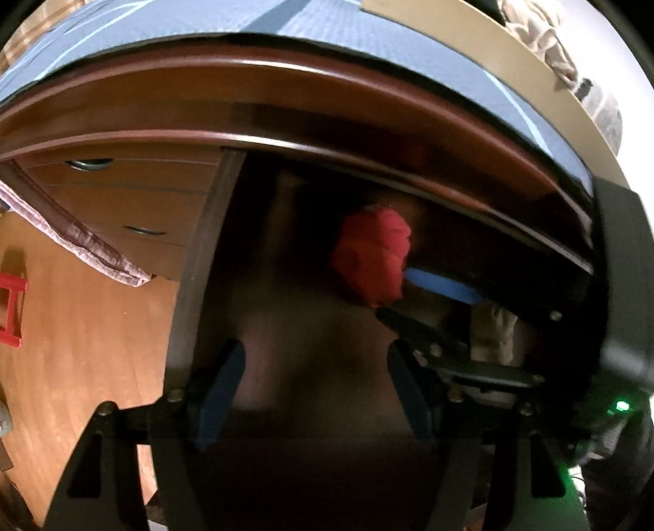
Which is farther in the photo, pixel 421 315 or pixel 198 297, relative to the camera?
pixel 421 315

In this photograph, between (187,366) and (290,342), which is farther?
(290,342)

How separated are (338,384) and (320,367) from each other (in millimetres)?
16

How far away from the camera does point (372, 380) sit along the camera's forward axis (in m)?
0.16

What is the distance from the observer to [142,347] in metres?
0.72

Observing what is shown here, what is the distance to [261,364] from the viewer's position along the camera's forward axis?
0.14 metres

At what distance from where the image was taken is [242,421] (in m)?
0.13

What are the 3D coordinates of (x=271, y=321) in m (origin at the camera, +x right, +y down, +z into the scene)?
(-0.034, 0.034, 0.152)

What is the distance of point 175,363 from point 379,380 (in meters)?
0.13

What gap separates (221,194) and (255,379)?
10.6 cm

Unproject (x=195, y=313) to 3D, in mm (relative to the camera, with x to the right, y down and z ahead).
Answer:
(-49, 18, 87)

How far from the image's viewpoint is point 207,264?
0.305 feet

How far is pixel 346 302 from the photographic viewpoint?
167 mm

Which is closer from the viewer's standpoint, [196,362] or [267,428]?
[196,362]

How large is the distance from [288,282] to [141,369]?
0.91 metres

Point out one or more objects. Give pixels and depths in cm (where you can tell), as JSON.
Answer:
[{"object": "blue mat", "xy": [195, 26]}, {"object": "wooden floor", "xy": [81, 348]}, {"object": "pulled-out wooden drawer", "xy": [195, 264], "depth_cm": 9.2}, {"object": "red plastic stool", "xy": [2, 306]}]

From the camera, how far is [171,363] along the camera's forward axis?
80 mm

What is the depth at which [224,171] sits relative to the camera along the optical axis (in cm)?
10.5
